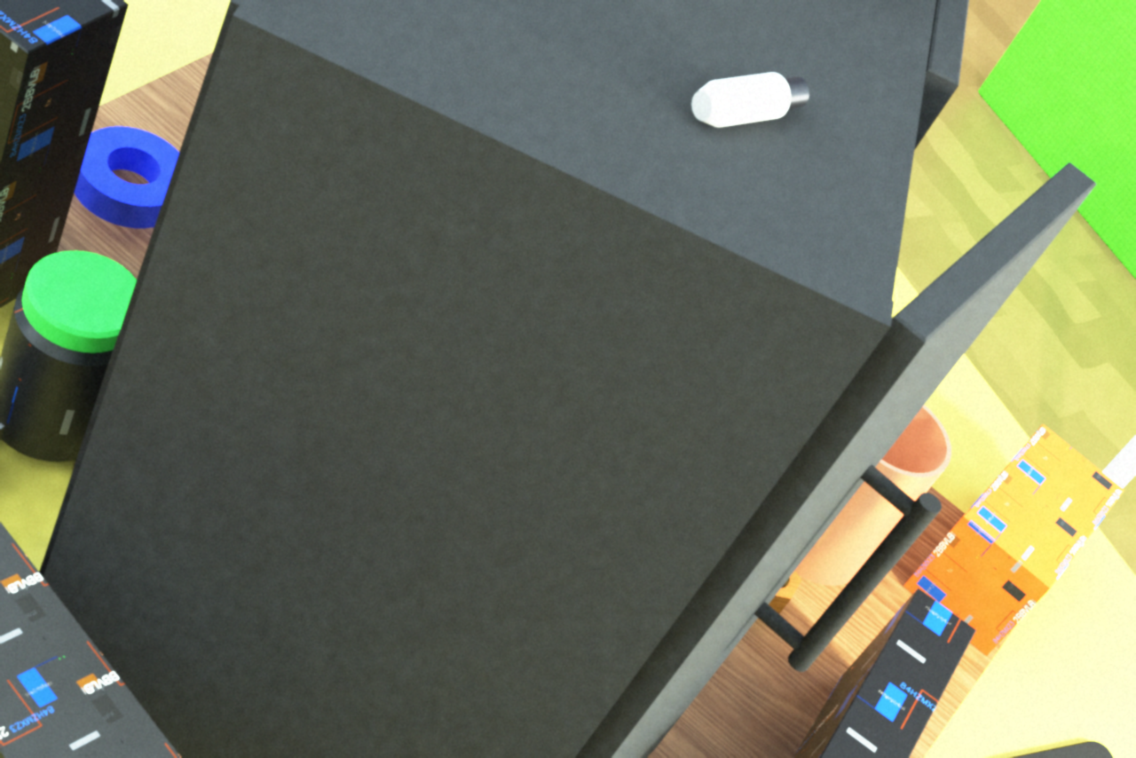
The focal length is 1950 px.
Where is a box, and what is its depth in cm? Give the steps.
Position in the image: (1017, 538)
Opposite edges: (973, 503), (1058, 576)
Size in pixels = sqrt((1058 - 973)^2 + (576 - 503)^2) = 112 px
True size: about 6.5 cm
Depth = focal length * true size / size in pixels = 1950 * 6.5 / 112 = 113.2 cm
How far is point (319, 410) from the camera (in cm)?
73.4
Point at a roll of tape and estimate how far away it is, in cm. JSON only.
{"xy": [121, 193], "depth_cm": 115.0}
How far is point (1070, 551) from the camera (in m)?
1.179
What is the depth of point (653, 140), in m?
0.669
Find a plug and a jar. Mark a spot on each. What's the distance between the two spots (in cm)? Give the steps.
Plug: pixel (748, 98), depth: about 68.2 cm
Jar: pixel (59, 351), depth: about 96.5 cm
Gap in the image plane: about 32.5 cm
Depth gap = 96.5 - 68.2 = 28.3 cm
Total distance = sqrt(gap in the image plane^2 + depth gap^2) = sqrt(32.5^2 + 28.3^2) = 43.1 cm
